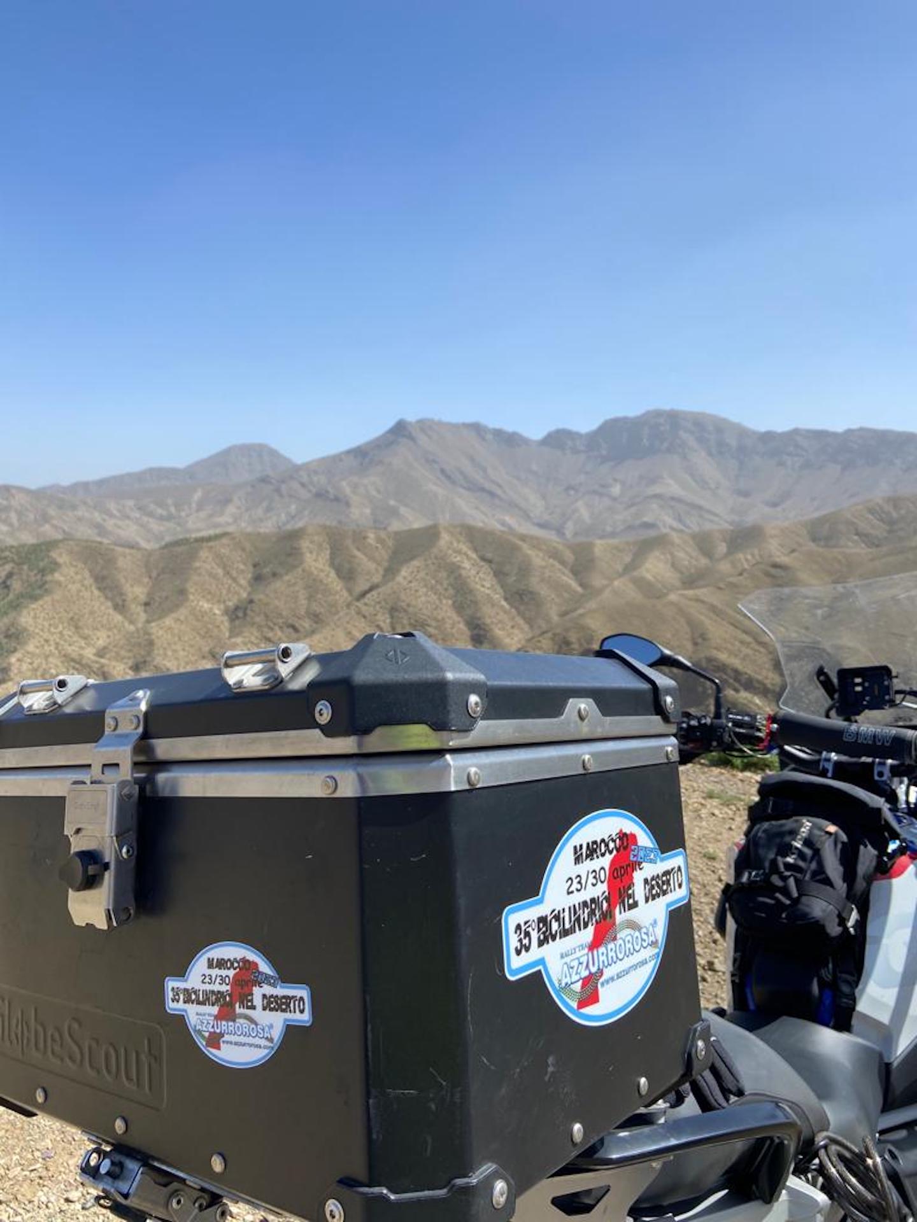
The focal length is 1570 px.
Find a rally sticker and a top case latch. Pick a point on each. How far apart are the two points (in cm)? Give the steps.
Rally sticker: pixel (598, 918), depth: about 86.3 cm
Top case latch: pixel (107, 824), depth: about 84.8 cm
Gap in the image plane: about 27.2 cm
Depth gap = 86.3 - 84.8 = 1.5 cm
Total distance = sqrt(gap in the image plane^2 + depth gap^2) = sqrt(27.2^2 + 1.5^2) = 27.2 cm
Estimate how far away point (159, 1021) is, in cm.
85.4
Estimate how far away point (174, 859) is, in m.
0.848
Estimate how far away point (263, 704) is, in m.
0.810
